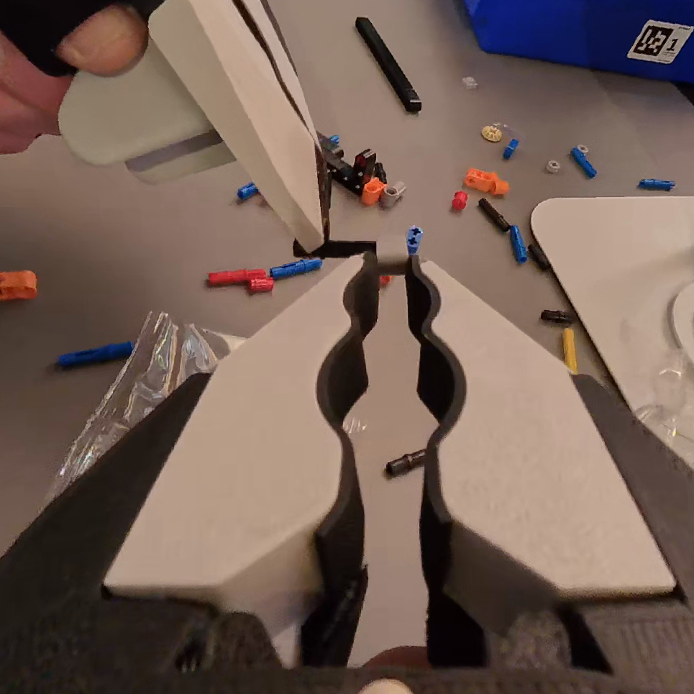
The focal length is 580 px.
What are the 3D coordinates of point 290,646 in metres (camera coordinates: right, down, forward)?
(-0.015, 0.088, 0.179)

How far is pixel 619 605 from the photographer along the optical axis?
6.2 centimetres

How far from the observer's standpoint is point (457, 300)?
0.369 ft

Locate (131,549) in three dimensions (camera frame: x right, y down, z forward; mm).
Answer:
(-24, 23, 71)

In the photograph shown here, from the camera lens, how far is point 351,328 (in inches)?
4.12

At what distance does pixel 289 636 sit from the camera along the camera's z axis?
17.9 cm

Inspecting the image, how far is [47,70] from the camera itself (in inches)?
5.82

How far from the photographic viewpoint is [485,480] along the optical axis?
0.076 meters

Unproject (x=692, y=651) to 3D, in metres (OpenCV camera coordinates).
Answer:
(0.035, 0.030, 0.057)

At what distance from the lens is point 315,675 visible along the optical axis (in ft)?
0.178

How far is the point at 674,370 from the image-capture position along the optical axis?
259mm

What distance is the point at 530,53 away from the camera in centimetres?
41.0
